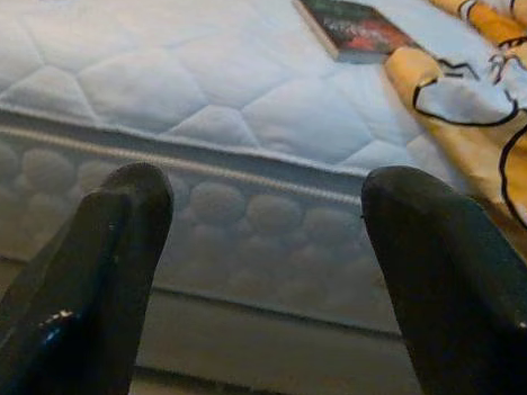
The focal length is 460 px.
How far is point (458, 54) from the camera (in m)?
0.629
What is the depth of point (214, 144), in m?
0.511
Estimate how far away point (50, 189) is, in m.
0.547
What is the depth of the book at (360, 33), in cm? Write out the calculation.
Actual span ≈ 14.7 cm
Opposite edges: (309, 25), (416, 42)
Span in the image = √((416 − 309)² + (42 − 25)²) = 108 px
Distance = focal length × actual span / span in the image = 460 × 14.7 / 108 = 62.6 cm
